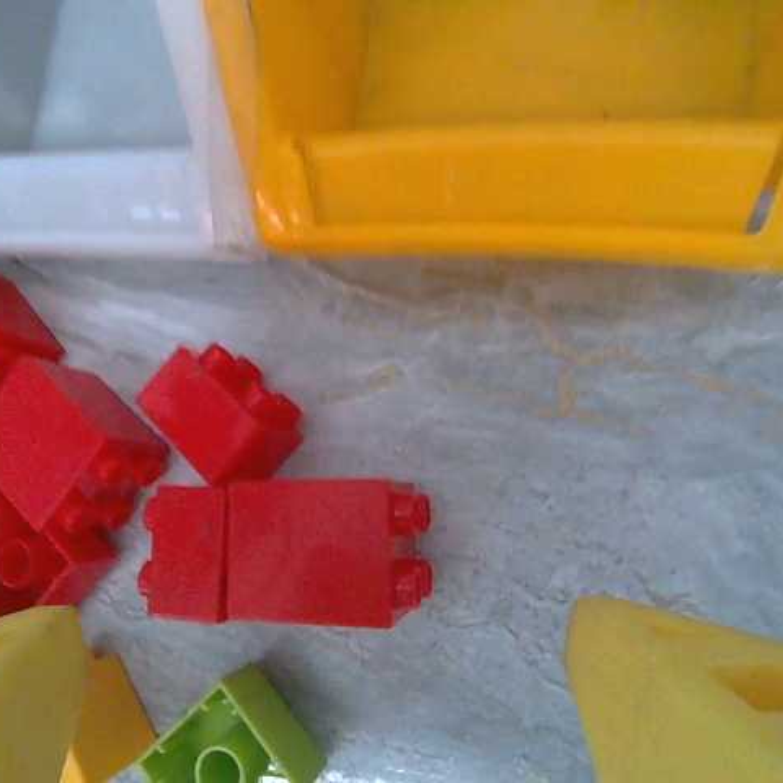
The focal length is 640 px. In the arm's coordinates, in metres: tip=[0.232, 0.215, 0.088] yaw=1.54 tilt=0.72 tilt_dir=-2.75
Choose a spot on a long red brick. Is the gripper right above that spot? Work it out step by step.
Long red brick: at (284, 555)
Spot straight below the gripper: (397, 598)
Error right in the picture: about -0.025 m
Error up in the picture: about 0.009 m
Picture right, in the arm's axes = (cos(yaw), sin(yaw)) = (cos(1.54), sin(1.54)) = (0.031, 1.000)
Picture up, in the arm's axes = (-sin(yaw), cos(yaw)) = (-1.000, 0.031)
Move = error right * picture right + error up * picture up = -0.025 * (0.031, 1.000) + 0.009 * (-1.000, 0.031) = (-0.010, -0.025) m
Target = tip + move = (0.232, 0.215) + (-0.010, -0.025) = (0.222, 0.190) m
Distance to move = sqrt((-0.010)^2 + (-0.025)^2) = 0.027 m
Lined up (within 0.02 m)? 0.027 >= 0.02, so no
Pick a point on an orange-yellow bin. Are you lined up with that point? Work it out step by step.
Orange-yellow bin: at (529, 180)
Spot straight below the gripper: (397, 598)
Error right in the picture: about 0.033 m
Error up in the picture: about 0.083 m
Picture right, in the arm's axes = (cos(yaw), sin(yaw)) = (cos(1.54), sin(1.54)) = (0.031, 1.000)
Picture up, in the arm's axes = (-sin(yaw), cos(yaw)) = (-1.000, 0.031)
Move = error right * picture right + error up * picture up = 0.033 * (0.031, 1.000) + 0.083 * (-1.000, 0.031) = (-0.082, 0.036) m
Target = tip + move = (0.232, 0.215) + (-0.082, 0.036) = (0.150, 0.251) m
Distance to move = sqrt((-0.082)^2 + 0.036^2) = 0.090 m
Lined up (within 0.02 m)? 0.090 >= 0.02, so no
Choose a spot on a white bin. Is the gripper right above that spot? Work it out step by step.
White bin: at (56, 196)
Spot straight below the gripper: (397, 598)
Error right in the picture: about -0.085 m
Error up in the picture: about 0.102 m
Picture right, in the arm's axes = (cos(yaw), sin(yaw)) = (cos(1.54), sin(1.54)) = (0.031, 1.000)
Picture up, in the arm's axes = (-sin(yaw), cos(yaw)) = (-1.000, 0.031)
Move = error right * picture right + error up * picture up = -0.085 * (0.031, 1.000) + 0.102 * (-1.000, 0.031) = (-0.105, -0.082) m
Target = tip + move = (0.232, 0.215) + (-0.105, -0.082) = (0.127, 0.133) m
Distance to move = sqrt((-0.105)^2 + (-0.082)^2) = 0.133 m
Lined up (within 0.02 m)? 0.133 >= 0.02, so no
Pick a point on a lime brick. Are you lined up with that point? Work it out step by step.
Lime brick: at (227, 743)
Spot straight below the gripper: (397, 598)
Error right in the picture: about -0.046 m
Error up in the picture: about -0.035 m
Picture right, in the arm's axes = (cos(yaw), sin(yaw)) = (cos(1.54), sin(1.54)) = (0.031, 1.000)
Picture up, in the arm's axes = (-sin(yaw), cos(yaw)) = (-1.000, 0.031)
Move = error right * picture right + error up * picture up = -0.046 * (0.031, 1.000) + (-0.035) * (-1.000, 0.031) = (0.034, -0.047) m
Target = tip + move = (0.232, 0.215) + (0.034, -0.047) = (0.266, 0.168) m
Distance to move = sqrt(0.034^2 + (-0.047)^2) = 0.058 m
Lined up (within 0.02 m)? 0.058 >= 0.02, so no
